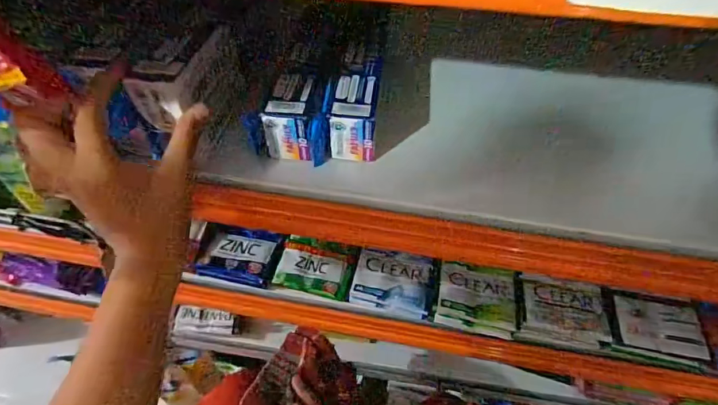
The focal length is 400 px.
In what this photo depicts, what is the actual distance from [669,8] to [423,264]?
362mm

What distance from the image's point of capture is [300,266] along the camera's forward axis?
489 mm

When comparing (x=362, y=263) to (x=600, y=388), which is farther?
(x=600, y=388)

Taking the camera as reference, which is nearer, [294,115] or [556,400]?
[294,115]

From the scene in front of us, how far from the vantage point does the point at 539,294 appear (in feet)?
1.50

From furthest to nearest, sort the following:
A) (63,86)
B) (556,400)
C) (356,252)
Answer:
(556,400), (356,252), (63,86)

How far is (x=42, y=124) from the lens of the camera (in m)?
0.24

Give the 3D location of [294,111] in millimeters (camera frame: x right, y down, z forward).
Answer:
(-51, -72, 319)

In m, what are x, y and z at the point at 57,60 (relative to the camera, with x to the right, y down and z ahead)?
(-0.173, -0.082, 0.232)

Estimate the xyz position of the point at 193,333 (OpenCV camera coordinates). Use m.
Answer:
(-0.241, 0.191, 0.589)

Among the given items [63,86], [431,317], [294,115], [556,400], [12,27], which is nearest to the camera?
[12,27]

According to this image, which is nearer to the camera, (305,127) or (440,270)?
(305,127)

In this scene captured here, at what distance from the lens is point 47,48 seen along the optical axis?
227 millimetres

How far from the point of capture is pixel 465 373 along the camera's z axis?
0.58 metres

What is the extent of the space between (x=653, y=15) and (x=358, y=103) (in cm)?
20.2

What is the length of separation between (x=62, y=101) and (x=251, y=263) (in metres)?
0.29

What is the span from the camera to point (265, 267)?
0.49 m

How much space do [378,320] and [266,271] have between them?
5.94 inches

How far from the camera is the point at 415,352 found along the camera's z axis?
0.60 meters

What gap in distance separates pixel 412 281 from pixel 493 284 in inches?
3.71

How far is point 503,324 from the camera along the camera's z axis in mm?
439

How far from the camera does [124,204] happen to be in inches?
10.64

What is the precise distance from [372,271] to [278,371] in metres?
0.15
